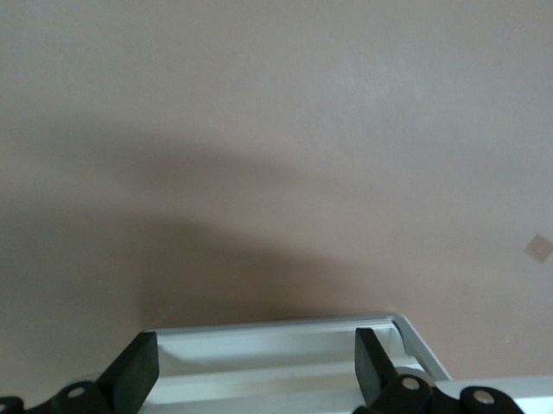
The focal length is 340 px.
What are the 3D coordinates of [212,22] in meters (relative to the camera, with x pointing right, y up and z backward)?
(-0.057, 0.160, -0.282)

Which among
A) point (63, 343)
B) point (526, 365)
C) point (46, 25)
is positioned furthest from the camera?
point (526, 365)

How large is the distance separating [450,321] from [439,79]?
256 mm

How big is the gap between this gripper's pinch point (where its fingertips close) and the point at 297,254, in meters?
0.18

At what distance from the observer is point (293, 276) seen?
1.140ft

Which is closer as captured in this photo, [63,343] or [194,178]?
[194,178]

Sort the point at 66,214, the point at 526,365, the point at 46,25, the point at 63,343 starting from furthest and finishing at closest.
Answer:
the point at 526,365 > the point at 63,343 > the point at 66,214 > the point at 46,25

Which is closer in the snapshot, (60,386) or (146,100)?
(146,100)

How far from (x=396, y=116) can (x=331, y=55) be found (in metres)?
0.08

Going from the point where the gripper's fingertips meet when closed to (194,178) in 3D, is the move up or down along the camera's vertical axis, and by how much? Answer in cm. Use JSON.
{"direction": "up", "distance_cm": 9.2}

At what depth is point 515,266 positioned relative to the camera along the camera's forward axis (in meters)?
0.36

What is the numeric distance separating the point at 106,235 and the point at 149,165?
8.3cm

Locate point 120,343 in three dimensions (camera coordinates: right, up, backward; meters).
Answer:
(-0.171, -0.144, -0.358)

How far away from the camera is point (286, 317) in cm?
36.0

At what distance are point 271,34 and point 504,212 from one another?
0.945 feet

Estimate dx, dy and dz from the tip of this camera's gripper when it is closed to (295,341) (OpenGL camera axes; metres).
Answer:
(0.027, -0.071, -0.176)

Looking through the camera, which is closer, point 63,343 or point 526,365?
point 63,343

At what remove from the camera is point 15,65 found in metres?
0.28

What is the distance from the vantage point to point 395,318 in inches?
13.80

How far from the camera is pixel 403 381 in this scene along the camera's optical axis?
0.11 m

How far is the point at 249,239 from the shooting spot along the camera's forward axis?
0.33 meters

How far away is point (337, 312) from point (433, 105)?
22.9cm

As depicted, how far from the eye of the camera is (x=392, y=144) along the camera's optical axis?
317 mm

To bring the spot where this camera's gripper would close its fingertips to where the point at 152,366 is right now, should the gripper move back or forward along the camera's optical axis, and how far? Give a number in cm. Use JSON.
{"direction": "back", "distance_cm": 2.0}

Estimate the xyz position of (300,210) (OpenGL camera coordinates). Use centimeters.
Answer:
(2.1, 0.0, -32.9)

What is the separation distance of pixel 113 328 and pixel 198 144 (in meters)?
0.22

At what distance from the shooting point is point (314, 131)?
310 millimetres
